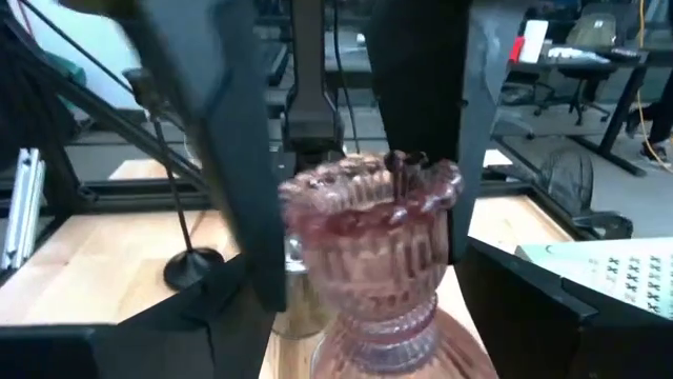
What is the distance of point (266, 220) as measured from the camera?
0.202 ft

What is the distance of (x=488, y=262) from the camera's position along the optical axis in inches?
3.39

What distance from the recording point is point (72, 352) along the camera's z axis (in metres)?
0.034

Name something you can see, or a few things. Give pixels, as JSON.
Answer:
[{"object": "pink holder", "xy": [370, 237]}]

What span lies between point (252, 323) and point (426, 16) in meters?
0.082

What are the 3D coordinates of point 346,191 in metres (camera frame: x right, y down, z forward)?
(0.001, 0.000, 0.086)

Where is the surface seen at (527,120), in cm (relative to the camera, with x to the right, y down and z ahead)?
(182.0, -68.4, 335.7)

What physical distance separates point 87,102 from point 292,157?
10.37 inches

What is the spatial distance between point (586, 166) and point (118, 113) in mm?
1758

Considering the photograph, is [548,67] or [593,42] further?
[593,42]

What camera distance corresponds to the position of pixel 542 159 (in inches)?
104.27

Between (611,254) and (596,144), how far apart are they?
327.8 centimetres

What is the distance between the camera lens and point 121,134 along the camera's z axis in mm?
443

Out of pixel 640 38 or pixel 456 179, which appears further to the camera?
pixel 640 38

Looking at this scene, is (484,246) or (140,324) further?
(484,246)

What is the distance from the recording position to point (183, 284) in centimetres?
38.5

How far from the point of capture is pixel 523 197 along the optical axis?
0.572 metres

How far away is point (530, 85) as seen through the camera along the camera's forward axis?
2.939m
